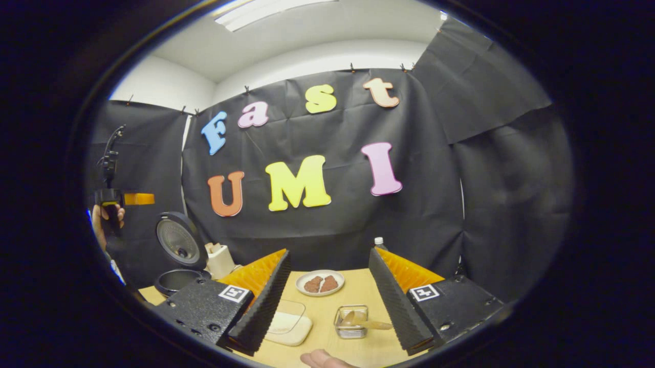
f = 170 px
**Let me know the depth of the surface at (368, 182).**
The depth is 81.0 cm.

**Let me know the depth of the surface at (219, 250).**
The depth is 64.9 cm.

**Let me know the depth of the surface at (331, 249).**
The depth is 81.3 cm.

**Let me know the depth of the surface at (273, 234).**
The depth is 84.6 cm.

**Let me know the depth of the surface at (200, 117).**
The depth is 94.3 cm.

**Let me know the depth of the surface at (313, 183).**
The depth is 86.6 cm.

